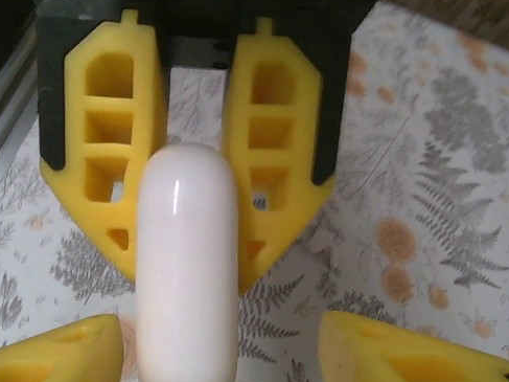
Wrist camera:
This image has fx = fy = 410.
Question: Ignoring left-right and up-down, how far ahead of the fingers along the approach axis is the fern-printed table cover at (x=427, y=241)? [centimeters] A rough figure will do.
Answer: 24cm.

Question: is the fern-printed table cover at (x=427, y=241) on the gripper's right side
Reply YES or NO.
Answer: YES.

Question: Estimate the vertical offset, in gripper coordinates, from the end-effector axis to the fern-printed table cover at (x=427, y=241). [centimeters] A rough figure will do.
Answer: Down: 14cm.

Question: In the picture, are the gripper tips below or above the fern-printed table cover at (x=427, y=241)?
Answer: Below.

